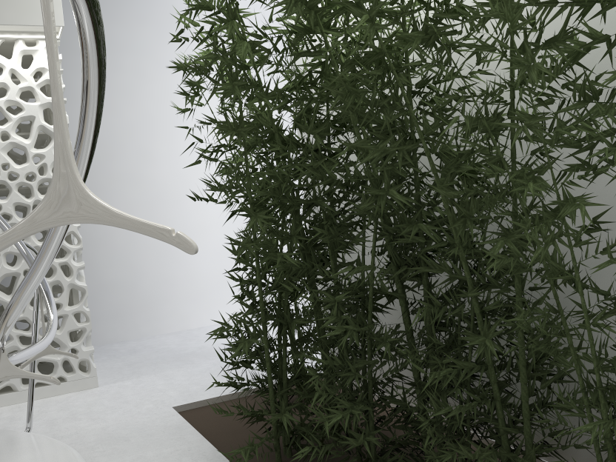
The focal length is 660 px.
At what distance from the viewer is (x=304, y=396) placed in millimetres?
3471

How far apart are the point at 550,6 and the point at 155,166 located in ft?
22.5

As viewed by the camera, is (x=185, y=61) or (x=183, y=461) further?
(x=185, y=61)

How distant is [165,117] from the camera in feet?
27.9

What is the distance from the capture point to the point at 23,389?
18.6 feet

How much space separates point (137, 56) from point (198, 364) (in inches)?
164

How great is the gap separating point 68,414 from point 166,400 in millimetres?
743

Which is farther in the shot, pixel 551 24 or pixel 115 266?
pixel 115 266

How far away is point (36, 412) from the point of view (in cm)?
530

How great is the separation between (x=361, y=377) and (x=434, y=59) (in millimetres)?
1606

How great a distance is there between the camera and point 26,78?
5.70 m

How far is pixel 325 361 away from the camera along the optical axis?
3210 mm

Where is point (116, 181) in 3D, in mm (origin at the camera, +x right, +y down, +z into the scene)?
(-2388, -625, 8215)

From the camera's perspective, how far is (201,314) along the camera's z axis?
340 inches

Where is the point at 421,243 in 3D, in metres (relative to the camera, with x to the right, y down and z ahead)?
(0.51, 0.05, 2.91)

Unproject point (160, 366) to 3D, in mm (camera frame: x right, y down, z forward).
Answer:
(-1455, 1330, 6517)

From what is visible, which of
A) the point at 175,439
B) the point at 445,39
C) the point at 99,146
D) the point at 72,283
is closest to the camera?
the point at 445,39

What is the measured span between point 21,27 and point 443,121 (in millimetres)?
4282

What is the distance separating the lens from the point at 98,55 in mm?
1566

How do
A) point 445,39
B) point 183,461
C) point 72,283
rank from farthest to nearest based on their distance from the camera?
1. point 72,283
2. point 183,461
3. point 445,39

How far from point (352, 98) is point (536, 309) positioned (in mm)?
1138

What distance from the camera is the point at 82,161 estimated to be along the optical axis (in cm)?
194

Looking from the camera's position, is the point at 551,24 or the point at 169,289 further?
the point at 169,289
